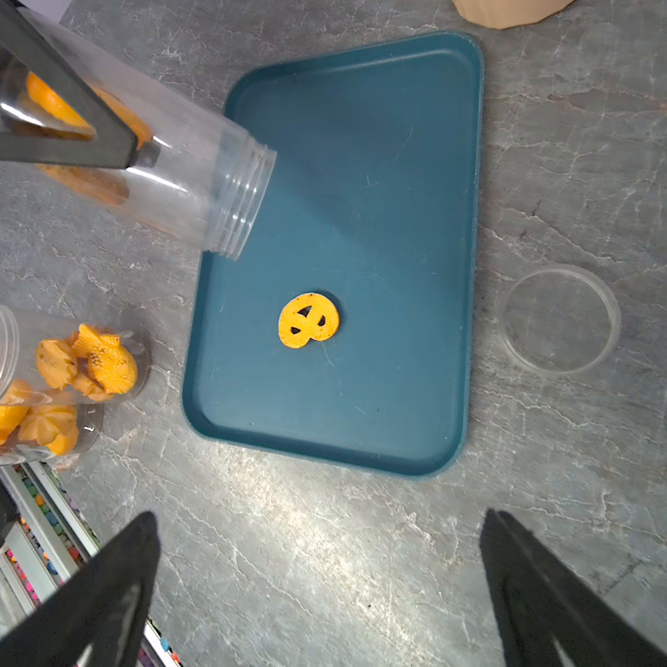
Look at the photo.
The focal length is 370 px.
Q1. Of the teal tray at (369, 119) and the jar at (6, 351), which one is farther from the gripper's fingertips?
A1. the teal tray

Q2. I need the jar at the lid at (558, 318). Do I move it left or right in the picture?
A2. right

Q3. To land on the teal tray at (369, 119), should the lid move up or down on screen?
A3. up

